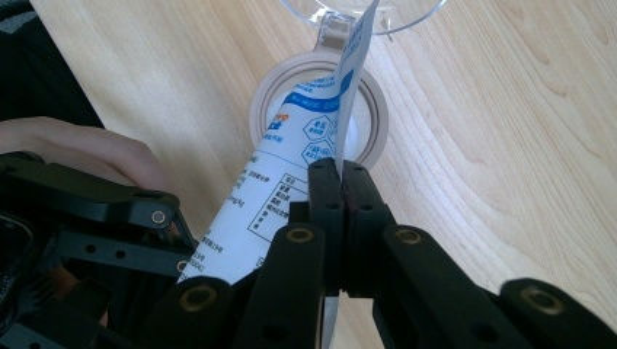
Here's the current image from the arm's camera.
Question: Distance of the surface at [181, 70] from the lens?
Options: 91 mm | 442 mm | 154 mm | 260 mm
Answer: 260 mm

Question: Measure the straight-line distance from the surface at [489, 101] to the surface at [514, 186].
Options: 287 mm | 79 mm | 151 mm | 42 mm
Answer: 79 mm

Question: Say the depth of the surface at [543, 191].
Options: 281 mm | 151 mm
Answer: 281 mm

